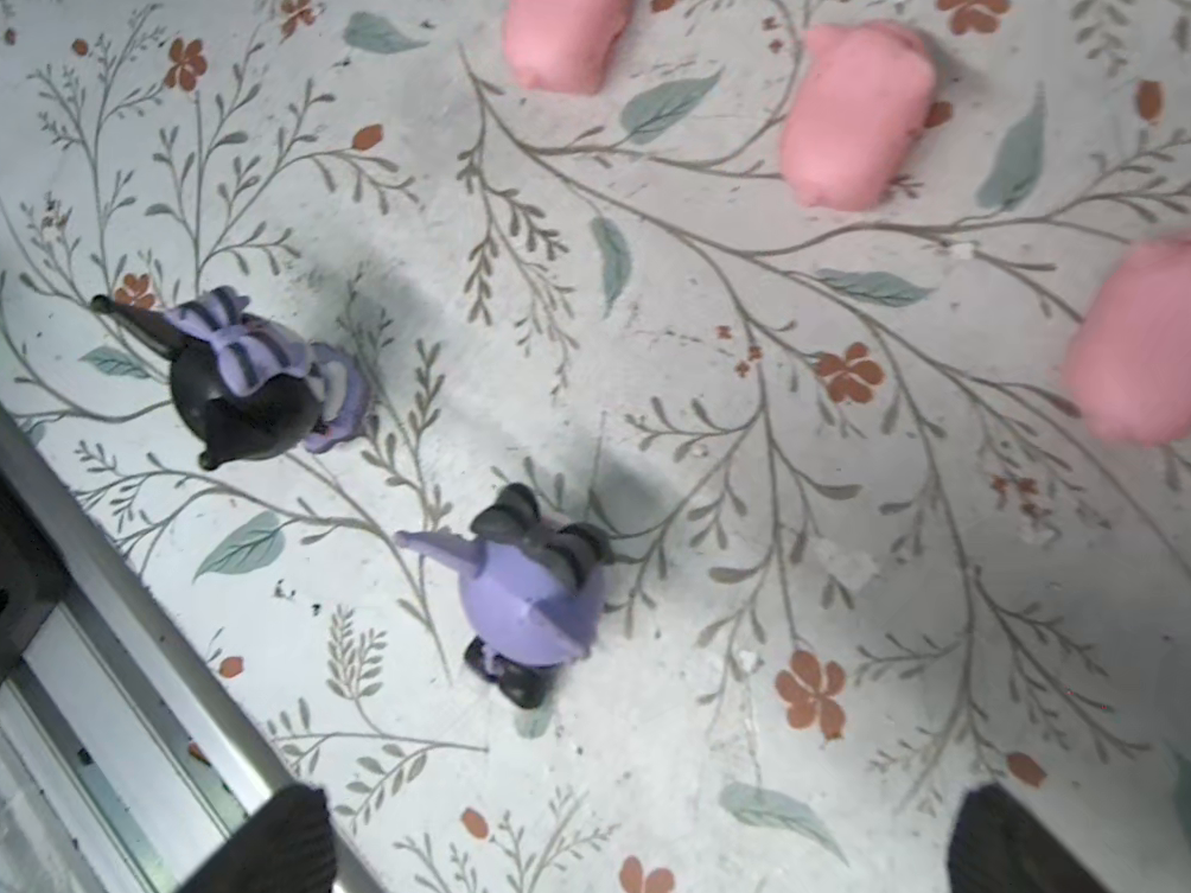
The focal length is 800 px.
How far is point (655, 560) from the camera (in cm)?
20.9
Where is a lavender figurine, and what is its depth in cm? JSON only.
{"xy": [530, 572], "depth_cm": 17.9}
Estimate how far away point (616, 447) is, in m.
0.217
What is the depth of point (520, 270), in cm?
23.2
